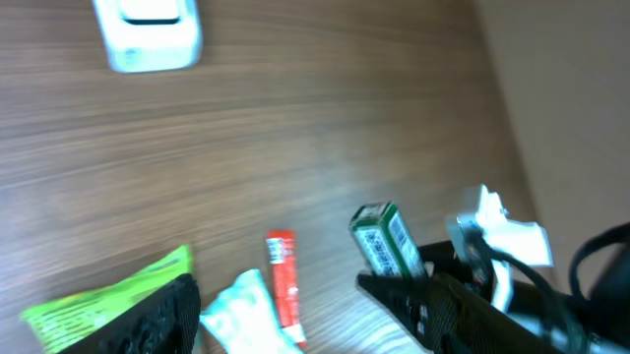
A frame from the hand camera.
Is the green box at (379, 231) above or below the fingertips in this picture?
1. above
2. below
1.

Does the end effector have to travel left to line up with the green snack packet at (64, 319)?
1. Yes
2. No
1.

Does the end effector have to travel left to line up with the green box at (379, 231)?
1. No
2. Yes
1.

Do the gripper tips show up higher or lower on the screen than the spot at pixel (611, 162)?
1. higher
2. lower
2.

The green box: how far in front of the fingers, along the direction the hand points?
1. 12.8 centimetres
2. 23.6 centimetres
1.

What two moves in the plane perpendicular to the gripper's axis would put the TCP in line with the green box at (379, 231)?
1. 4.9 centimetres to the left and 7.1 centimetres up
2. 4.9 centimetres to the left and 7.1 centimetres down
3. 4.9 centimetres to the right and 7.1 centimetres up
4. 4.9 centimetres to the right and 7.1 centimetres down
4.

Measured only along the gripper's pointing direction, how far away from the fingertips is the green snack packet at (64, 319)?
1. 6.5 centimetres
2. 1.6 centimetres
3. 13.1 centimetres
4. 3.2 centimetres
3.

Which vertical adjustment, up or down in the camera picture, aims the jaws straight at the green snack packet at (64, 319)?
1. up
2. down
2.

